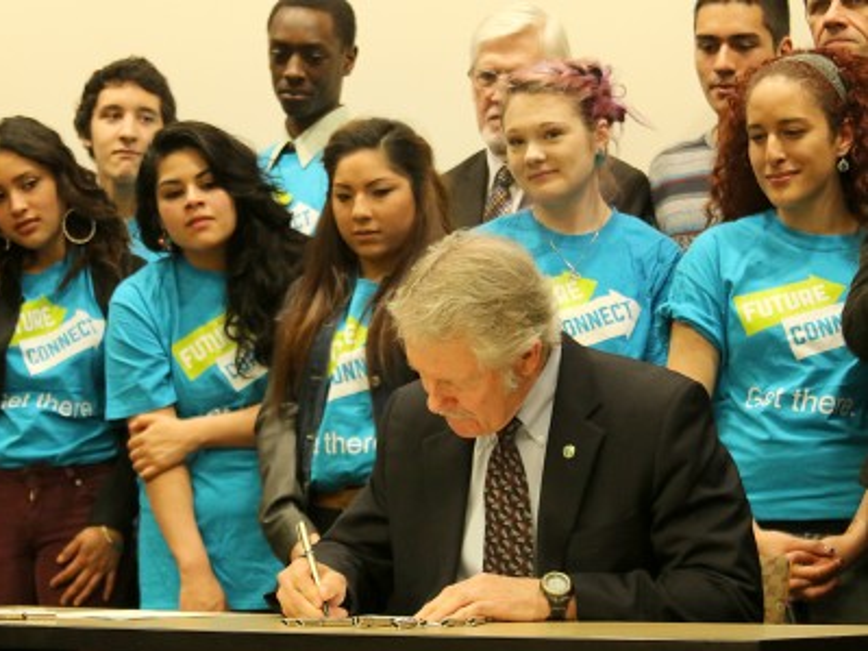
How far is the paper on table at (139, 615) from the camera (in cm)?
330.5
